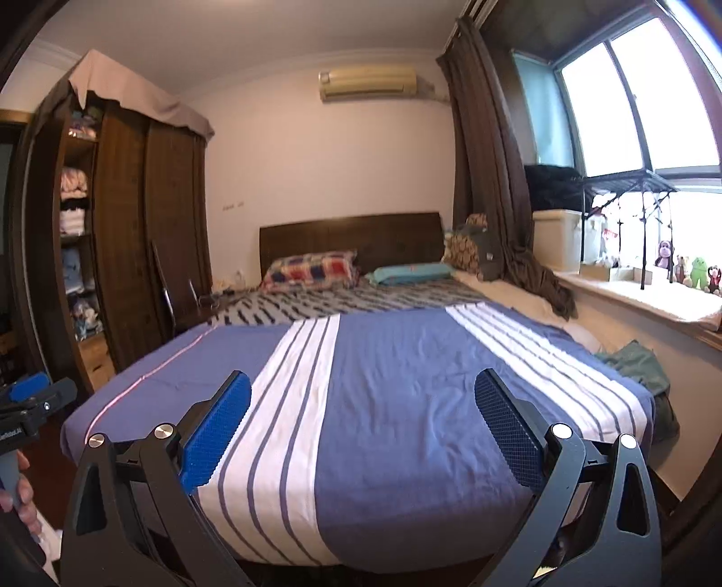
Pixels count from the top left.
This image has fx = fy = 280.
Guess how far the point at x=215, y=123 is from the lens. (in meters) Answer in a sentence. In this image, the depth of the point at x=215, y=123 is roughly 1.99 m.
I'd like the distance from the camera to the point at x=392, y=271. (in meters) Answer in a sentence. The point at x=392, y=271 lies at roughly 1.84 m from the camera.
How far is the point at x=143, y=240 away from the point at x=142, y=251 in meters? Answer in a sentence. Measured point to point, the point at x=143, y=240 and the point at x=142, y=251 are 0.07 m apart.
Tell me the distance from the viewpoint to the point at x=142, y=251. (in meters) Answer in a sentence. Measured from the camera, the point at x=142, y=251 is 1.42 m away.
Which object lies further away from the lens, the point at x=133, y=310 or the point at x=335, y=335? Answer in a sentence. When the point at x=133, y=310 and the point at x=335, y=335 are compared by camera distance, the farther is the point at x=133, y=310.
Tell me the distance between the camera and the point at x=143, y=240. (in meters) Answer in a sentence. Seen from the camera, the point at x=143, y=240 lies at a depth of 1.42 m.
